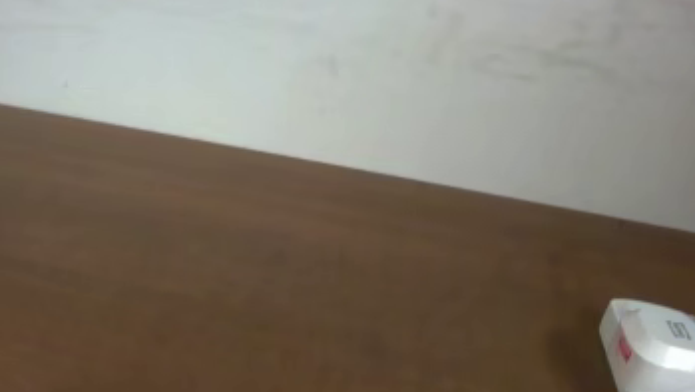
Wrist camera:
Input: At what distance from the camera does the spot at (670, 124) appear (cm)? Roughly is fine. Number only.
Output: 60
Input: At what distance from the camera does the spot at (512, 10) appear (cm)? Roughly is fine. Number only.
Output: 57
Input: At what distance from the camera does the spot at (474, 42) appear (cm)? Roughly is fine. Number only.
Output: 58
Input: At what distance from the camera does the spot at (355, 196) appear (cm)? Roughly is fine. Number only.
Output: 59
Input: At what distance from the camera does the spot at (614, 309) appear (cm)? Roughly is fine. Number only.
Output: 43
Input: At what distance from the camera does the spot at (472, 64) appear (cm)? Roughly is fine. Number only.
Output: 59
